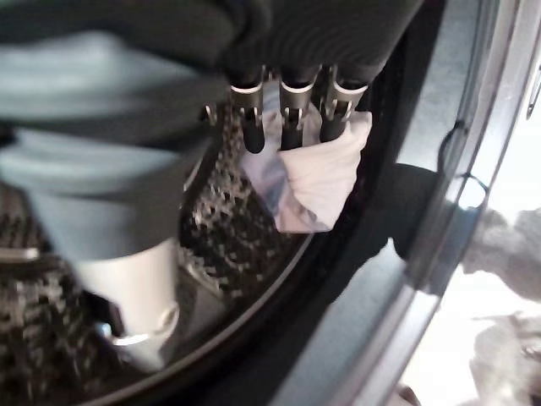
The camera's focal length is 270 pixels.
I want to know how far the surface at (x=343, y=128) is from the camera. (in millimetres)
Answer: 142 mm
Quick check: how far is the surface at (x=343, y=128) from the surface at (x=448, y=151), in millimetres?
Answer: 104 mm
Find the depth of the surface at (x=109, y=282). (in millimetres)
Answer: 72 mm
Tell me the distance from the viewpoint to the surface at (x=364, y=37). (in millimetres)
Answer: 67 mm
Depth reading at the surface at (x=147, y=249), in millimetres?
Answer: 70 mm
Judge whether the surface at (x=448, y=151) lies more than 80 mm away from the camera. Answer yes or no.
Answer: yes
Roughly how far is the surface at (x=228, y=51) from the surface at (x=168, y=257) in the actual scene, in millimetres?
Answer: 55 mm
